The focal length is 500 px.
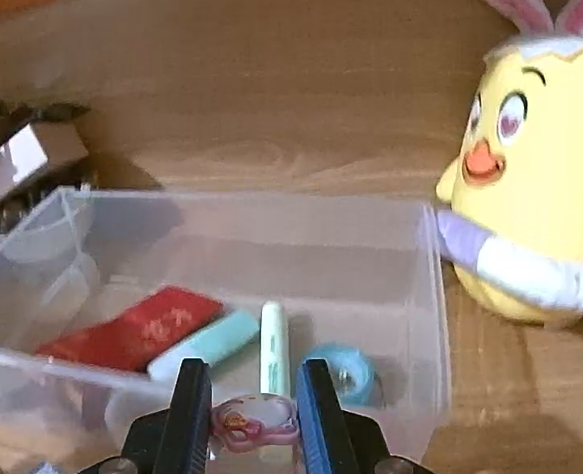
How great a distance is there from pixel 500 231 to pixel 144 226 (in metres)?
0.227

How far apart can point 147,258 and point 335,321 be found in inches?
5.52

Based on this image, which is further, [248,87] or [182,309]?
[248,87]

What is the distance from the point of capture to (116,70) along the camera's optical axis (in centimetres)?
37.1

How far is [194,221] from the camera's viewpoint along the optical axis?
32.2cm

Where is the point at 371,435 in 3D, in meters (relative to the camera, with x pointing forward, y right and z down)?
(0.091, 0.016, 0.038)

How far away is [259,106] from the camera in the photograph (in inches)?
14.97

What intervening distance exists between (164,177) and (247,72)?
0.118 metres

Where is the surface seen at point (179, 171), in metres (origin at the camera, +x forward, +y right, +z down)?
(0.414, -0.095, -0.056)

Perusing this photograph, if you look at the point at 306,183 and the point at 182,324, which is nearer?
the point at 182,324

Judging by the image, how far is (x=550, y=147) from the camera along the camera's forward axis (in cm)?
23.4

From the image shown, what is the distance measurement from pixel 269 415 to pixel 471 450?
0.162m

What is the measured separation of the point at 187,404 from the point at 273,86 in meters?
0.316

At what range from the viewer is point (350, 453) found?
0.262 ft

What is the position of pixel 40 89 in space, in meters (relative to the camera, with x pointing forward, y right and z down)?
(0.381, -0.214, -0.130)

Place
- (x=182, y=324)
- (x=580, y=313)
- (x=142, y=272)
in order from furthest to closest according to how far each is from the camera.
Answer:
(x=142, y=272), (x=182, y=324), (x=580, y=313)

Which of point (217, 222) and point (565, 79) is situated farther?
point (217, 222)

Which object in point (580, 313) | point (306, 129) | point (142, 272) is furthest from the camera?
point (306, 129)

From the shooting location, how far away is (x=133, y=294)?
34.8 cm

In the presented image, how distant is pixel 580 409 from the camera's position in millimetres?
239

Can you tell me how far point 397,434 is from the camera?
17.0 cm

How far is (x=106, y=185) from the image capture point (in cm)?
42.5

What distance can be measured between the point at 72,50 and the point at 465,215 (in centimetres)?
32.4
